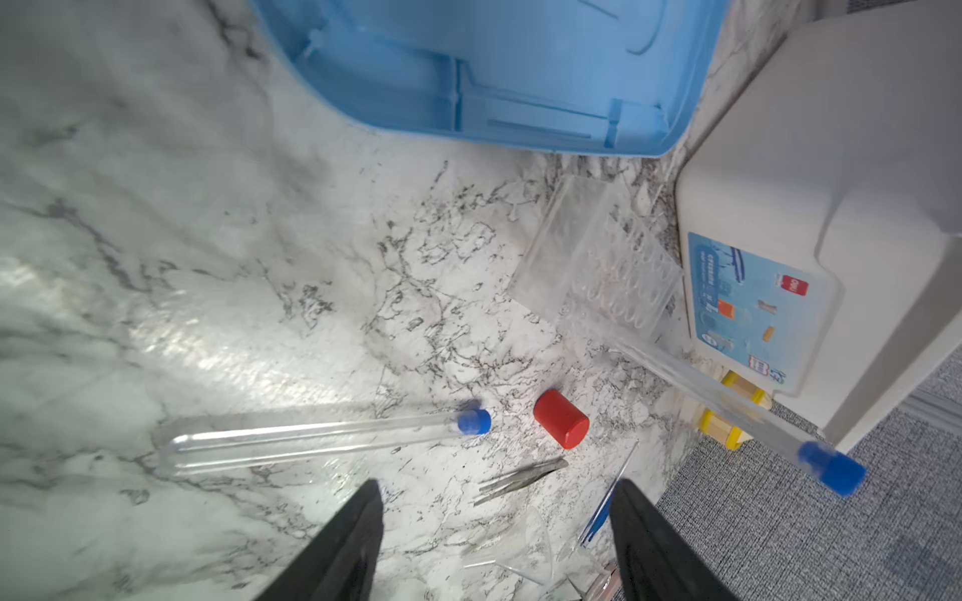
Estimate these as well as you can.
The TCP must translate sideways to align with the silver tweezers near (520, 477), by 2.7 cm to the right.
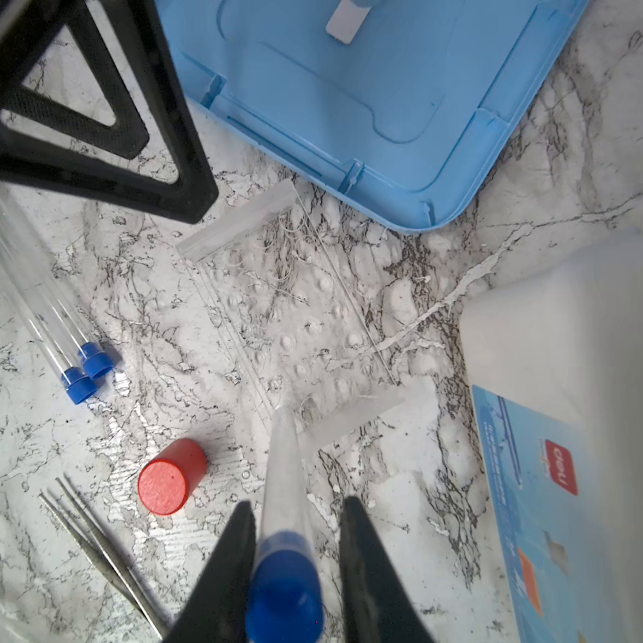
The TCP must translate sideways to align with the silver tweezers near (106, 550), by 11.7 cm to the left.
